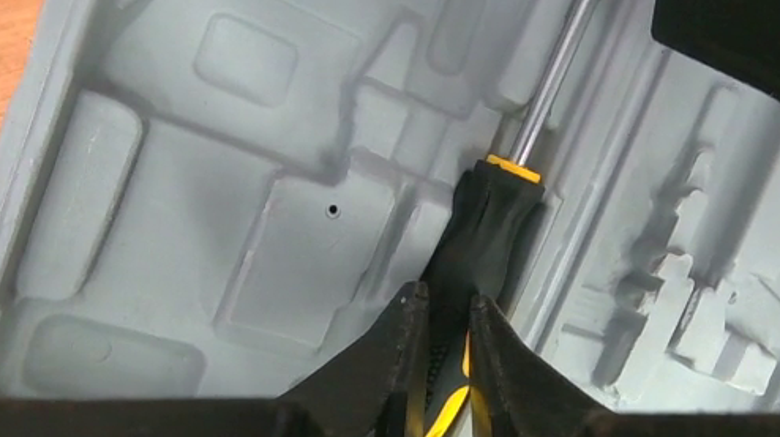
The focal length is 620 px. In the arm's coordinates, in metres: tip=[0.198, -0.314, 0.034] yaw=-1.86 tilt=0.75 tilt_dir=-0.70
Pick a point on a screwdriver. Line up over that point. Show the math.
Screwdriver: at (498, 196)
Going straight down, the gripper lands at: (447, 306)
Error right in the picture: about 0.011 m
Error up in the picture: about 0.026 m
Picture right, in the arm's axes = (cos(yaw), sin(yaw)) = (cos(-1.86), sin(-1.86)) = (-0.285, -0.958)
Picture up, in the arm's axes = (-sin(yaw), cos(yaw)) = (0.958, -0.285)
Move = error right * picture right + error up * picture up = 0.011 * (-0.285, -0.958) + 0.026 * (0.958, -0.285) = (0.022, -0.018) m
Goal = tip + move = (0.198, -0.314) + (0.022, -0.018) = (0.220, -0.332) m
Length of the move = sqrt(0.022^2 + (-0.018)^2) = 0.028 m
Lined up already (within 0.02 m)? 0.028 >= 0.02, so no
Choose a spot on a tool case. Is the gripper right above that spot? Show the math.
Tool case: at (291, 33)
Going straight down, the gripper lands at: (447, 306)
Error right in the picture: about -0.033 m
Error up in the picture: about 0.063 m
Picture right, in the arm's axes = (cos(yaw), sin(yaw)) = (cos(-1.86), sin(-1.86)) = (-0.285, -0.958)
Picture up, in the arm's axes = (-sin(yaw), cos(yaw)) = (0.958, -0.285)
Move = error right * picture right + error up * picture up = -0.033 * (-0.285, -0.958) + 0.063 * (0.958, -0.285) = (0.070, 0.014) m
Goal = tip + move = (0.198, -0.314) + (0.070, 0.014) = (0.268, -0.300) m
Length of the move = sqrt(0.070^2 + 0.014^2) = 0.071 m
Lined up (within 0.02 m)? 0.071 >= 0.02, so no
